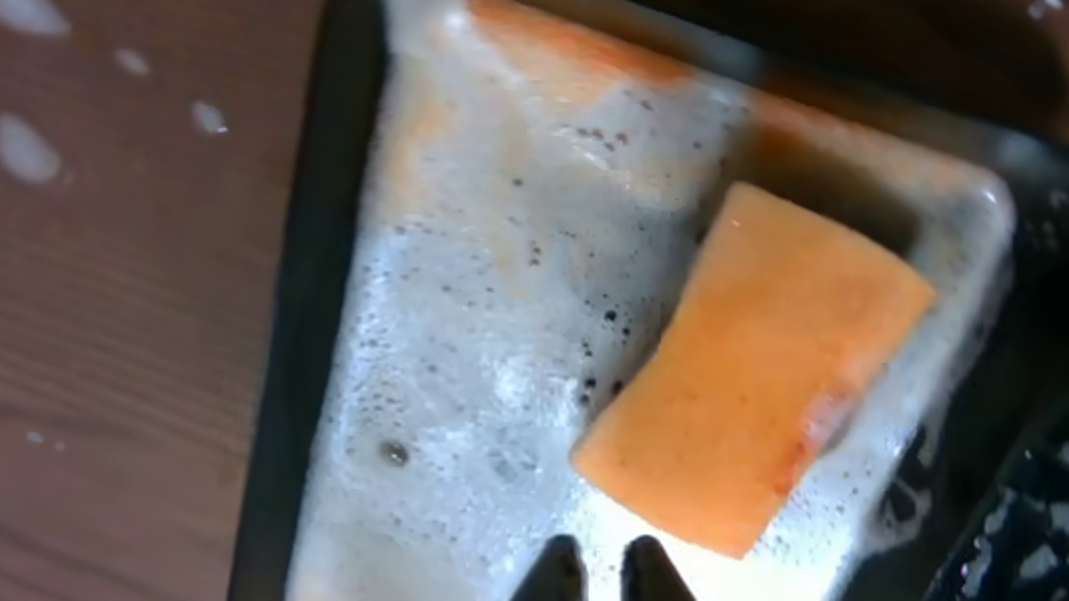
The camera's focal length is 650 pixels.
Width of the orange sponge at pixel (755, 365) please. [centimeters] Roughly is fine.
The orange sponge at pixel (755, 365): about 5 cm.

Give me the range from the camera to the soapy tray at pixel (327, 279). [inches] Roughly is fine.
Approximately 8 in.

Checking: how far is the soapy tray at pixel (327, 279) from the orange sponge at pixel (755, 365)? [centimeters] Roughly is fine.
About 13 cm, straight-line.

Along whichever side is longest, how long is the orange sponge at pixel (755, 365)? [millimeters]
Roughly 93 mm at its longest.

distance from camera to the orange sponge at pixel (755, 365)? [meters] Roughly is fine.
Estimated at 0.16 m.

